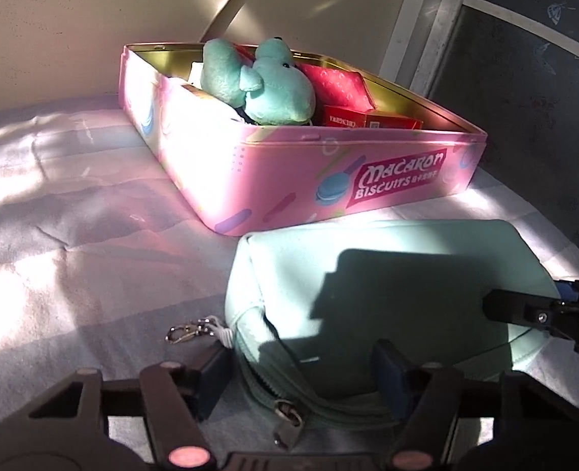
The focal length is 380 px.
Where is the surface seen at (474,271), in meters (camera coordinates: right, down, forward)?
(0.107, 0.019, 0.199)

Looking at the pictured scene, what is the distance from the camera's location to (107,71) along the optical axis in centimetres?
41.5

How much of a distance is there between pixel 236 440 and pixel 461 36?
720 mm

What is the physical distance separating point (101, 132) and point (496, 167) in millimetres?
610

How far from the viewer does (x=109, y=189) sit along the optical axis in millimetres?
247

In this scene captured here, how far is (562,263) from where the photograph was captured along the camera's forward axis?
32.8 cm

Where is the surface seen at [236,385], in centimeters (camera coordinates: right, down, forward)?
(-2.2, 6.1, 14.6)

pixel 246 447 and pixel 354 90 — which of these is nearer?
pixel 246 447

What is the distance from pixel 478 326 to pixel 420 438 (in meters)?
0.14

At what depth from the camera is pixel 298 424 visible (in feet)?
0.43

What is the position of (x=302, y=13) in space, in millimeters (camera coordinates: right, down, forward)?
(19, -346, 519)

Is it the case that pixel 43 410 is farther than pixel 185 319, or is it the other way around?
pixel 185 319

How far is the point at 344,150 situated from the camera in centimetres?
23.8

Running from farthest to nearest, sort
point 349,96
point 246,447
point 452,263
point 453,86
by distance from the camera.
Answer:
point 453,86, point 349,96, point 452,263, point 246,447

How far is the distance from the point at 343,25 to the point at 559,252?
0.49 meters

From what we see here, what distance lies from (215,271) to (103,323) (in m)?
0.07

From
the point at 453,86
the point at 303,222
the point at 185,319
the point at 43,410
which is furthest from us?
the point at 453,86

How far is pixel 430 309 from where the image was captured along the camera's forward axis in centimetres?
17.2

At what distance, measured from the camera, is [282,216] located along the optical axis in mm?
244

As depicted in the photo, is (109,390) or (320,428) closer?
(109,390)

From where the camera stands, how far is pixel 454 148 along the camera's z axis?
31.9cm

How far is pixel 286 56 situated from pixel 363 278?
0.737 feet

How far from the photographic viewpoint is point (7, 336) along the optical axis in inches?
5.37
